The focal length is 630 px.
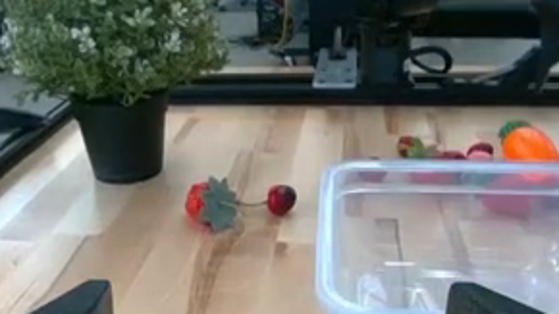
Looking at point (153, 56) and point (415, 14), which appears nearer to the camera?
point (153, 56)

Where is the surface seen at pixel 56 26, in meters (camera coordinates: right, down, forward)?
(-0.165, -0.097, 0.456)

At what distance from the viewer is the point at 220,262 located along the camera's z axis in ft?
1.383

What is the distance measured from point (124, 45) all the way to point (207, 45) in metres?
0.065

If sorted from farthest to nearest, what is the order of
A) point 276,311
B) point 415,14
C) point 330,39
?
point 330,39 → point 415,14 → point 276,311

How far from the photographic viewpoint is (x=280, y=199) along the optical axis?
0.478 meters

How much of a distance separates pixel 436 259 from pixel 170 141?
311 millimetres

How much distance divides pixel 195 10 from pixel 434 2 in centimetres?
30.1

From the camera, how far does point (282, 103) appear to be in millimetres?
710

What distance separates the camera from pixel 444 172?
39.9cm

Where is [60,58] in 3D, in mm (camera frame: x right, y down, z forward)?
(-167, -74, 466)

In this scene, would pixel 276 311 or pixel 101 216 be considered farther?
pixel 101 216

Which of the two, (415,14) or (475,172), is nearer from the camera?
(475,172)

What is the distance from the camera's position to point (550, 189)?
394 mm

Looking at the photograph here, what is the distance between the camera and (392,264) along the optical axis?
0.392m

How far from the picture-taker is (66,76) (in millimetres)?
473

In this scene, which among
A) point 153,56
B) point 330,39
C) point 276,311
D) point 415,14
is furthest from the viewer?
point 330,39

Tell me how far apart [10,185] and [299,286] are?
29.0 cm

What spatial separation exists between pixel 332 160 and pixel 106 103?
204 mm

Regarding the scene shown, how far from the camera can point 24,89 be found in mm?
501

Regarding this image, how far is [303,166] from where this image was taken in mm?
560

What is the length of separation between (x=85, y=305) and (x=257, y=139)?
52.9cm

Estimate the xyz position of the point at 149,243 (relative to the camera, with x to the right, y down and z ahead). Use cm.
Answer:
(-9.5, 6.3, 44.2)
